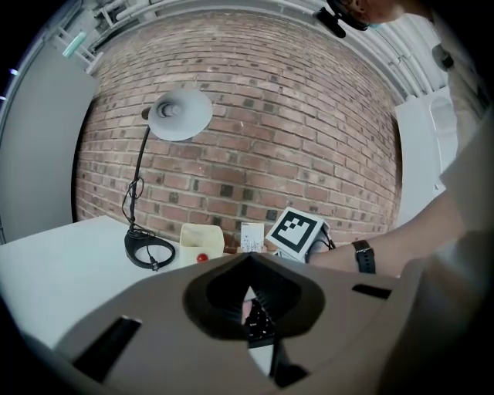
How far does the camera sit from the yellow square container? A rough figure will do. The camera is 310 millimetres from the yellow square container.
